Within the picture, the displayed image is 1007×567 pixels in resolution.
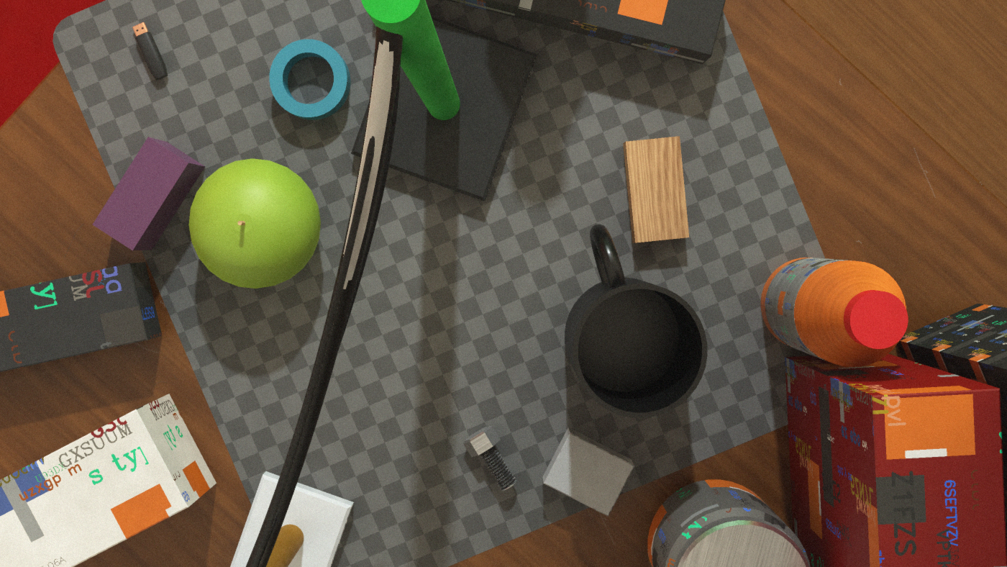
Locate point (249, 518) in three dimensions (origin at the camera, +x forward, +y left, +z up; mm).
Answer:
(830, 161, -149)

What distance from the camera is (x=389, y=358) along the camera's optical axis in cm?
84.1

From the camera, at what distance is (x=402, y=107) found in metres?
0.820

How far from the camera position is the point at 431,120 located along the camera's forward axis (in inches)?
32.28

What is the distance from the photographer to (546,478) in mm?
820

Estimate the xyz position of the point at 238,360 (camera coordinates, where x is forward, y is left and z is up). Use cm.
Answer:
(84.1, 17.0, -5.0)

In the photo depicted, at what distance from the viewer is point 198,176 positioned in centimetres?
83.5

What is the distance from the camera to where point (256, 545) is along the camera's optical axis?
2.231 ft

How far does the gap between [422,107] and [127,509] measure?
0.301m

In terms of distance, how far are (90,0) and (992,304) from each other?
1159 millimetres

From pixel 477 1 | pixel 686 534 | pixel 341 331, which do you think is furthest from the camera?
pixel 477 1

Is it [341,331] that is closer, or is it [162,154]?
[341,331]

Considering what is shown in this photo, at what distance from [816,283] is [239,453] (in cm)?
38.0

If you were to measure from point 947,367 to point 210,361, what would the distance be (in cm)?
45.2

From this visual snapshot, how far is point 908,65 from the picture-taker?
174.2 centimetres

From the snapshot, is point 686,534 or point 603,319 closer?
point 686,534

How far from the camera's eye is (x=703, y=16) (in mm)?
794

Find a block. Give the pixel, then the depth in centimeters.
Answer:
(656, 189), 81.8 centimeters
